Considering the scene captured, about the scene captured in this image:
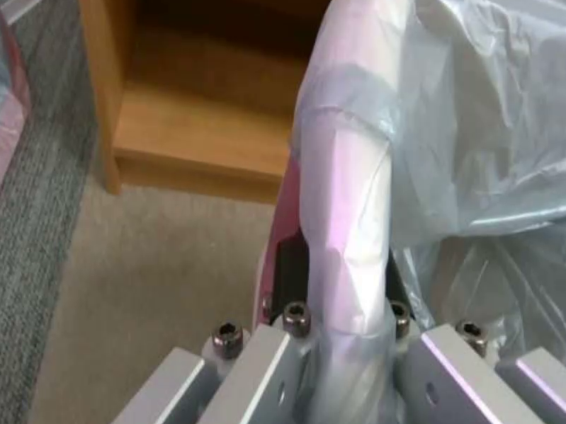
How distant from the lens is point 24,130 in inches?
18.62

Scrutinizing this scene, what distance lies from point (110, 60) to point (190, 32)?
0.642 ft

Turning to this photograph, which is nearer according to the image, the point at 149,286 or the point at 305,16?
the point at 149,286

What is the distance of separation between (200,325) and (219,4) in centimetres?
41.2

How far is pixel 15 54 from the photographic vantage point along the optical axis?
452mm

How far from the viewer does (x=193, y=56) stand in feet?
1.729

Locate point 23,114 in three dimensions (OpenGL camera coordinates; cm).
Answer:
(-31.7, 8.9, -43.1)

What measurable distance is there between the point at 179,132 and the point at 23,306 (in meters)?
0.228

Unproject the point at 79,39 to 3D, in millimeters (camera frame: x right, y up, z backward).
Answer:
(-329, 210, -573)

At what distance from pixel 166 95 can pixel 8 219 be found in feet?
0.713

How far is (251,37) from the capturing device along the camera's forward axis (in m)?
0.587

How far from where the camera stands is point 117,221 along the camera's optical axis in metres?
0.453

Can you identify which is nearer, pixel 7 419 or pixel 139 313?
pixel 7 419

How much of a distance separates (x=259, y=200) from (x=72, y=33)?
371mm

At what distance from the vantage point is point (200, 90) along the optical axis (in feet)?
1.641

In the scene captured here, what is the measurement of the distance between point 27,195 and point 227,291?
26.2cm

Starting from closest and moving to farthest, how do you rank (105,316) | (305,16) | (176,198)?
(105,316) → (176,198) → (305,16)

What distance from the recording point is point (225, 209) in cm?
50.7

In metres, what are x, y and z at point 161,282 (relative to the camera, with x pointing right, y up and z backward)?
(-0.151, -0.067, -0.436)

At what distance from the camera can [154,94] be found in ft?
1.550

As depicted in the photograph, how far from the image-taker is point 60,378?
0.362 metres

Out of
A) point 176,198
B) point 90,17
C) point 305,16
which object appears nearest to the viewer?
point 90,17
